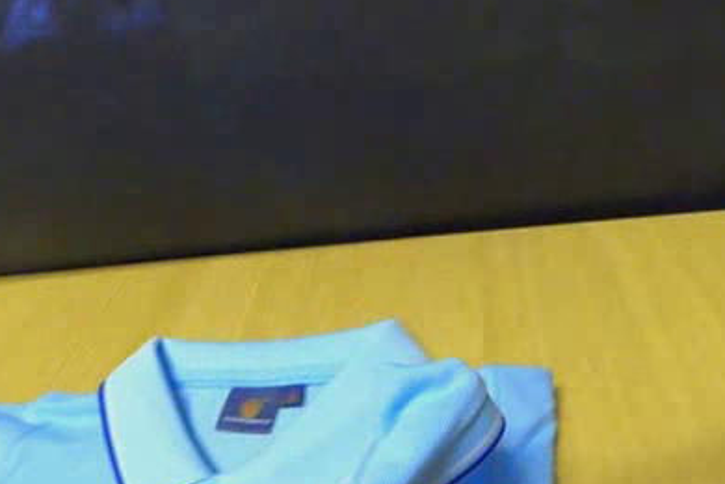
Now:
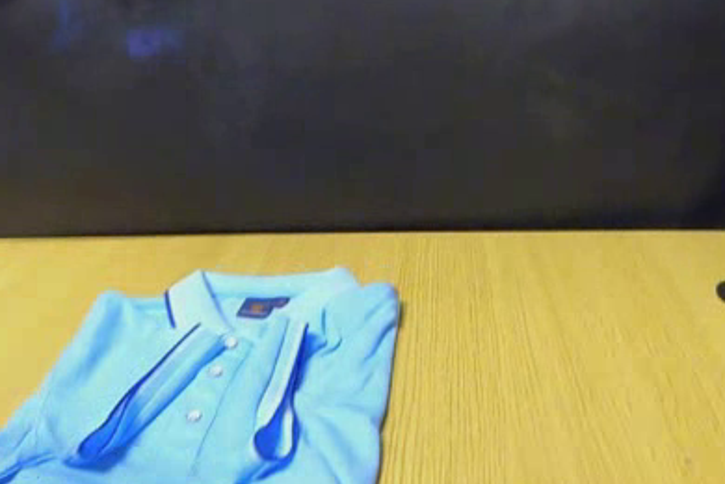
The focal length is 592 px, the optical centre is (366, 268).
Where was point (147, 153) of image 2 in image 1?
[65, 151]
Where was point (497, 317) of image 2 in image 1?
[672, 399]
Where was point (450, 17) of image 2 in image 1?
out of view
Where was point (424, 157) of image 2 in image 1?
[501, 111]
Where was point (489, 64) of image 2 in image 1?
out of view
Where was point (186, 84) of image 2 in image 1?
[98, 37]
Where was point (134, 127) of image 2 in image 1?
[39, 115]
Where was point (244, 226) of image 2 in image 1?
[228, 242]
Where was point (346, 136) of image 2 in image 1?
[368, 88]
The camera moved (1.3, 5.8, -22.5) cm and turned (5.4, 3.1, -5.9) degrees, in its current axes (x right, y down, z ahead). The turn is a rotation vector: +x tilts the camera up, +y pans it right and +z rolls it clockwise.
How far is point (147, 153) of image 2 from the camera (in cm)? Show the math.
Same point in image 1: (65, 151)
Lens distortion: too large to triangulate
Estimated depth ≈ 58.3 cm
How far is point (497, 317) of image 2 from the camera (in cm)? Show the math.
Same point in image 1: (672, 399)
Lens distortion: too large to triangulate
Estimated depth ≈ 46.1 cm
